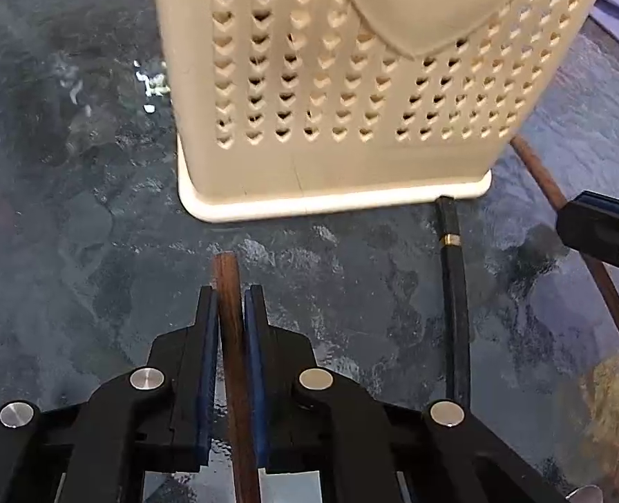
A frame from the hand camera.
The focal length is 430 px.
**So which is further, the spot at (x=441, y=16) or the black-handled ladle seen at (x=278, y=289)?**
The camera can't see the black-handled ladle from here.

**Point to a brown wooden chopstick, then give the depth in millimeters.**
(x=242, y=448), 112 mm

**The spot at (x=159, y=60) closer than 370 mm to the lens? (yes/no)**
yes

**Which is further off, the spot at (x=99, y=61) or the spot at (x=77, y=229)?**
the spot at (x=99, y=61)

